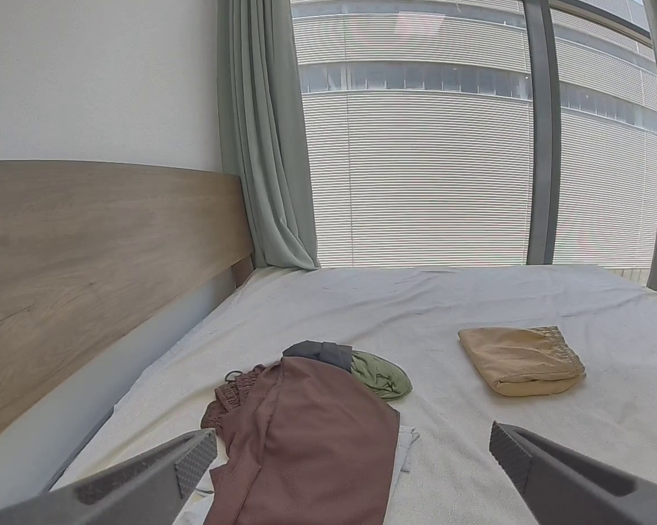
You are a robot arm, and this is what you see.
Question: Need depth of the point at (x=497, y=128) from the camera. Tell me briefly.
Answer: The camera depth at the point at (x=497, y=128) is 138.4 cm.

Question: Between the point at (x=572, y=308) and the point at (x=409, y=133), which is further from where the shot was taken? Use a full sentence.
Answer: Comparing the point at (x=409, y=133) with the point at (x=572, y=308), the object at greater depth is the point at (x=409, y=133).

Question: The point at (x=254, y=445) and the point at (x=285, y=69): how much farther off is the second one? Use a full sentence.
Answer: Seen from the camera, the point at (x=285, y=69) lies further off than the point at (x=254, y=445) by about 87.4 cm.

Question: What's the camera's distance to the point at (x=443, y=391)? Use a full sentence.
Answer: The estimated depth of the point at (x=443, y=391) from the camera is 50.8 cm.

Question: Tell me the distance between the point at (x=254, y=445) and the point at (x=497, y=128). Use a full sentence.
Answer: The estimated distance from the point at (x=497, y=128) to the point at (x=254, y=445) is 175.4 cm.

